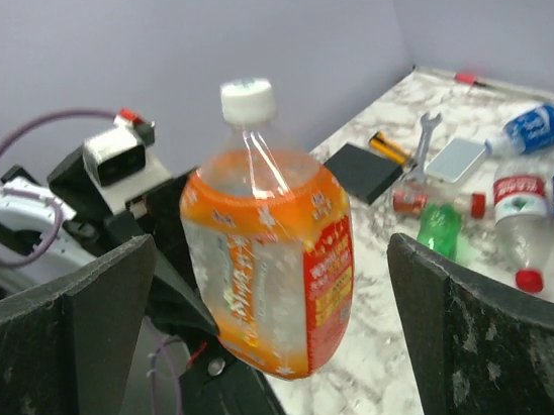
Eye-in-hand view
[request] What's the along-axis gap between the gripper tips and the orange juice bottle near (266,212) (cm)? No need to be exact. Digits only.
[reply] 5
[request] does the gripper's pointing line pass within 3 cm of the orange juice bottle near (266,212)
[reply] No
